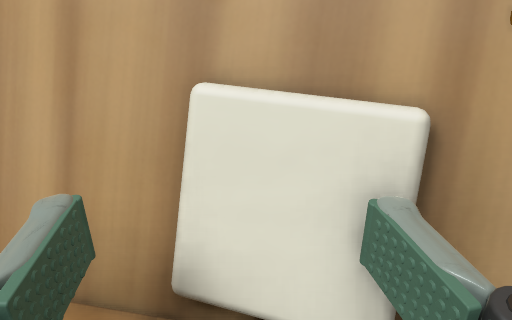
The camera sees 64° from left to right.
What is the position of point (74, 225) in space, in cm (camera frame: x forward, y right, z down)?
(12.3, -5.4, 2.0)

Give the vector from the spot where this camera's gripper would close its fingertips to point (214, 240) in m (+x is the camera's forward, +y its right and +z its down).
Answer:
(0.019, -0.009, 0.010)

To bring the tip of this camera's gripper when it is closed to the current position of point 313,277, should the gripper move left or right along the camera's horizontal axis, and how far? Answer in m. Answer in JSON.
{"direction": "right", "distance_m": 0.026}

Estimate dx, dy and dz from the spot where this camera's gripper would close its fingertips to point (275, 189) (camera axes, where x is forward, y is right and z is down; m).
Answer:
(0.011, 0.013, -0.010)

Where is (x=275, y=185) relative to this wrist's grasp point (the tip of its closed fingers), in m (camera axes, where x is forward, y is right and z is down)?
(0.010, 0.013, -0.011)

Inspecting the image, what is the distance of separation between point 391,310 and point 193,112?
9.8 cm

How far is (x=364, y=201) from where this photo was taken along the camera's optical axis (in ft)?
0.449

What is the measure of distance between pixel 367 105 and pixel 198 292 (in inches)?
3.67

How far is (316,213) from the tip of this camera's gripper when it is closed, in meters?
0.028

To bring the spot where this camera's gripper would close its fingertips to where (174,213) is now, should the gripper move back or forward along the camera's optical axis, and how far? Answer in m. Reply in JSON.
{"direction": "forward", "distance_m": 0.035}

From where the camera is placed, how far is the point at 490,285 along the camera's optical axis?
0.094 m

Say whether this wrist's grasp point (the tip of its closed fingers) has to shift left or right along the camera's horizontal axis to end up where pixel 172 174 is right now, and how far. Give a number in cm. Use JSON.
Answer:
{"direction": "left", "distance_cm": 2.8}

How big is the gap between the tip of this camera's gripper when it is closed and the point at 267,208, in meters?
0.016

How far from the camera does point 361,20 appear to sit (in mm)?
141

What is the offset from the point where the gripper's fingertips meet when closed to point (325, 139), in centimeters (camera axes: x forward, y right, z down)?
(0.4, 2.9, -2.7)

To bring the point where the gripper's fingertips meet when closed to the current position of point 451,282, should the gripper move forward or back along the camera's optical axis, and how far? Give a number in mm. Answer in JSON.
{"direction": "back", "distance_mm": 40}

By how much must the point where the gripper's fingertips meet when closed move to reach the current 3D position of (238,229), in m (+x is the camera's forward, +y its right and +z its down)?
(0.016, 0.000, 0.005)

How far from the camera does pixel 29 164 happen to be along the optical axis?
18.8cm

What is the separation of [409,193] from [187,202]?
7.9 cm

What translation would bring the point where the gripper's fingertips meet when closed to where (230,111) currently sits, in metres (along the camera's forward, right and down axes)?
(0.012, -0.003, -0.038)
